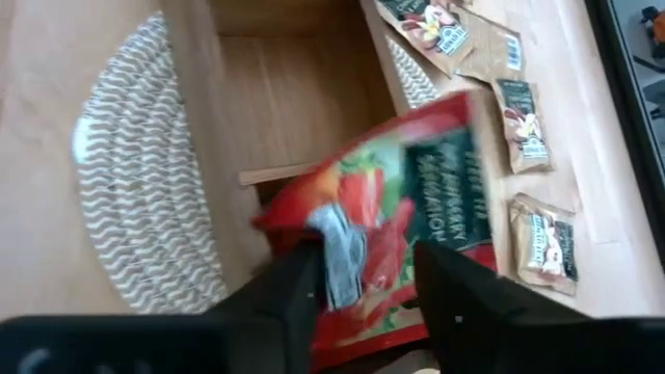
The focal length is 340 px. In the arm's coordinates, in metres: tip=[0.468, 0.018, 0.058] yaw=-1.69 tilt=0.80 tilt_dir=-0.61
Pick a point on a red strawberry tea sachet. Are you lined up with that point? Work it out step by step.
Red strawberry tea sachet: pixel (393, 193)
Going straight down, the gripper lands at: (366, 245)
Offset right in the image ≈ -0.001 m
Offset up in the image ≈ 0.012 m
Image right, in the arm's axes = (cos(yaw), sin(yaw)) = (cos(-1.69), sin(-1.69)) = (-0.119, -0.993)
Image up, in the arm's axes = (-sin(yaw), cos(yaw)) = (0.993, -0.119)
Move = offset right × image right + offset up × image up = -0.001 × (-0.119, -0.993) + 0.012 × (0.993, -0.119) = (0.012, 0.000) m
Target = tip + move = (0.468, 0.018) + (0.012, 0.000) = (0.480, 0.018) m
Length of the move = √(0.012² + 0.000²) = 0.012 m
Lined up (within 0.02 m)? 0.012 < 0.02, so yes
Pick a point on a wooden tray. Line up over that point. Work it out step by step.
Wooden tray: pixel (287, 76)
Going straight down, the gripper lands at: (366, 245)
Offset right in the image ≈ -0.018 m
Offset up in the image ≈ 0.088 m
Image right, in the arm's axes = (cos(yaw), sin(yaw)) = (cos(-1.69), sin(-1.69)) = (-0.119, -0.993)
Image up, in the arm's axes = (-sin(yaw), cos(yaw)) = (0.993, -0.119)
Move = offset right × image right + offset up × image up = -0.018 × (-0.119, -0.993) + 0.088 × (0.993, -0.119) = (0.090, 0.007) m
Target = tip + move = (0.468, 0.018) + (0.090, 0.007) = (0.558, 0.025) m
Length of the move = √(0.090² + 0.007²) = 0.090 m
Already lined up (within 0.02 m)? 0.090 ≥ 0.02, so no
